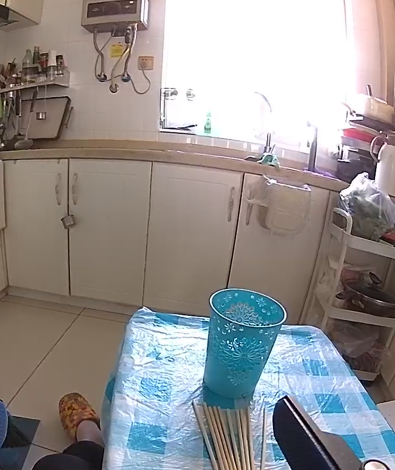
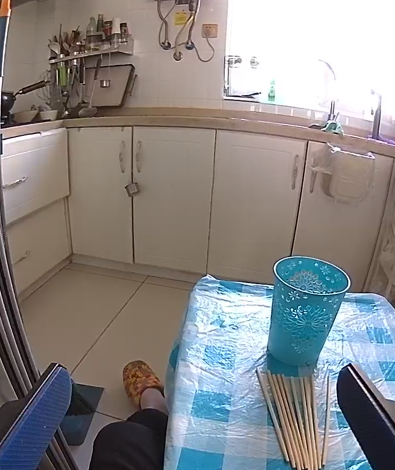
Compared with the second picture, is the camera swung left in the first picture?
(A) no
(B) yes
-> A
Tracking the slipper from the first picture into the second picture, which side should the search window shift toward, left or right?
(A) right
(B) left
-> A
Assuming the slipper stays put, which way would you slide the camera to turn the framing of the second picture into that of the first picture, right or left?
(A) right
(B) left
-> A
